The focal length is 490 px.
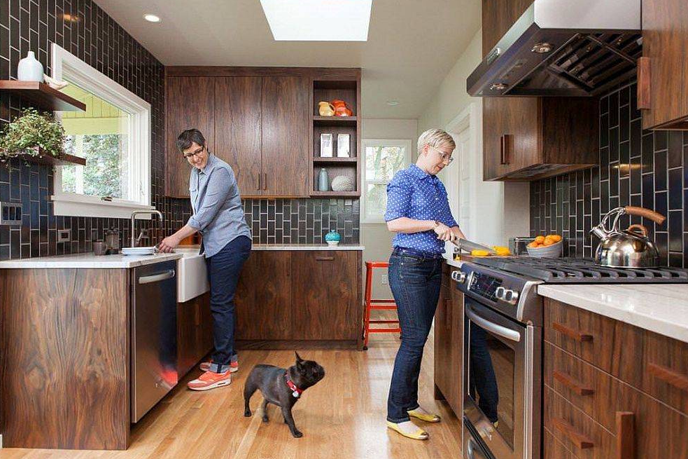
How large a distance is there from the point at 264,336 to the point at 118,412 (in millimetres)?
1883

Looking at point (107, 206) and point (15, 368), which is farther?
point (107, 206)

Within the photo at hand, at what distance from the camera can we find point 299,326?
4066 mm

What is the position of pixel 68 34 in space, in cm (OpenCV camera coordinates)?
(-159, -112, 285)

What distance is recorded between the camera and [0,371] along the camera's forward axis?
2.17 metres

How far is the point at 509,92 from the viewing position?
2.15 m

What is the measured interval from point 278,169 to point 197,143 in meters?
1.43

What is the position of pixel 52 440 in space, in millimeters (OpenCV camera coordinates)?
(-1298, 936, 2193)

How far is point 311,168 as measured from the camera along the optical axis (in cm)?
440

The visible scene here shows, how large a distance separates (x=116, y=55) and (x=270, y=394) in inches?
102

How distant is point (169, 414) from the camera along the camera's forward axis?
2.63 metres

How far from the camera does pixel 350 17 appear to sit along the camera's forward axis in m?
3.63

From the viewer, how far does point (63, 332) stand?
2.18 m

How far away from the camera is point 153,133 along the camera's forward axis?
4100 mm

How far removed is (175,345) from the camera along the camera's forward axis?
112 inches

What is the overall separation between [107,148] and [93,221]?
0.63 meters

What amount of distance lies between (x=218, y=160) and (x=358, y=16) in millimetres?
1504

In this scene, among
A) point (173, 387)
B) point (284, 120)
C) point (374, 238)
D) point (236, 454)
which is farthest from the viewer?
point (374, 238)

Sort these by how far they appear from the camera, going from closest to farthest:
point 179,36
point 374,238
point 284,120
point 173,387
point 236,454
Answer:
point 236,454 < point 173,387 < point 179,36 < point 284,120 < point 374,238

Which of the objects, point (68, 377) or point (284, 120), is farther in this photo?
point (284, 120)

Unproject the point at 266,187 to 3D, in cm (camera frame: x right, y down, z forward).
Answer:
(-69, -38, 440)

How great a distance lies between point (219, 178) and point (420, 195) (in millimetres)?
1418
